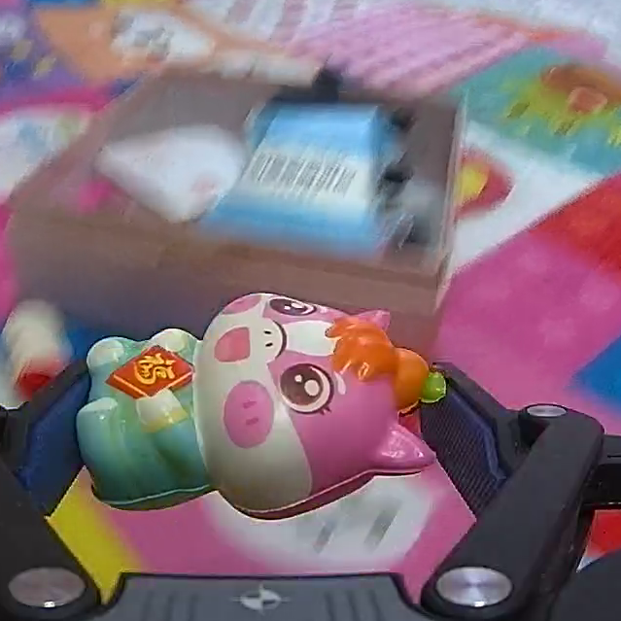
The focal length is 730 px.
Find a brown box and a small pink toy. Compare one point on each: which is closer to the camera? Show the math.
Brown box: at (133, 272), depth: about 30.7 cm
Small pink toy: at (306, 390), depth: about 11.1 cm
Comparison: 11.1 < 30.7
Answer: small pink toy
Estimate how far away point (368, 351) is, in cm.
11.7
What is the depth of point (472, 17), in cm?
76.7
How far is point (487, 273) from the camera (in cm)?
37.3
